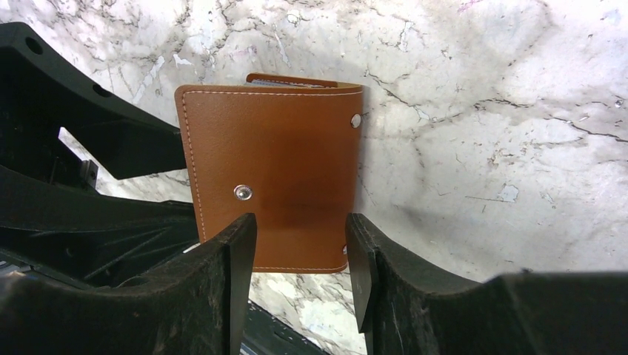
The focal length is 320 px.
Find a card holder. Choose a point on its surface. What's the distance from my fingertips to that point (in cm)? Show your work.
Where the fingertips would meet: at (301, 219), depth ≈ 14.9 cm
Card holder: at (271, 134), depth ≈ 14.4 cm
Ahead = object depth − fingertip depth = 14.4 − 14.9 = -0.5 cm
Right of the fingertips ≈ -1.3 cm
Down from the fingertips ≈ -3.8 cm
Distance = √(ahead² + right² + down²) = √((-0.5)² + (-1.3)² + (-3.8)²) = 4.0 cm
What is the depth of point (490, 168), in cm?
13.5
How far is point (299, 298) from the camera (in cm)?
23.1
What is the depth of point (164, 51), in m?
0.221
